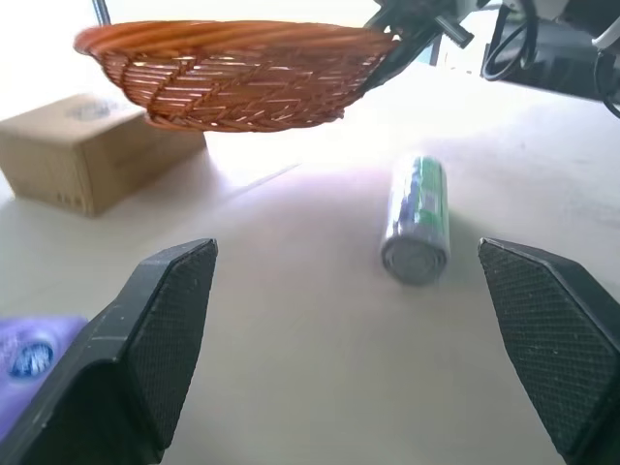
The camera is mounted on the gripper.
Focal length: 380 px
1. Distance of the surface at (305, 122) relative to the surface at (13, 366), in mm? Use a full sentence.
The Euclidean distance from the surface at (13, 366) to the surface at (305, 122) measures 261 mm.
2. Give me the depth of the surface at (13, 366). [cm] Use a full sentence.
From the lens, the surface at (13, 366) is about 18.4 cm away.
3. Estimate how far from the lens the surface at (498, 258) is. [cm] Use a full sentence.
The surface at (498, 258) lies at roughly 9.4 cm from the camera.
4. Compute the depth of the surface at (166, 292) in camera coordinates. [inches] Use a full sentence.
The surface at (166, 292) appears at a camera distance of 2.7 in.
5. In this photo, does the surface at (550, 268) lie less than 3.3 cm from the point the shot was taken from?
no
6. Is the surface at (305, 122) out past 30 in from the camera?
no
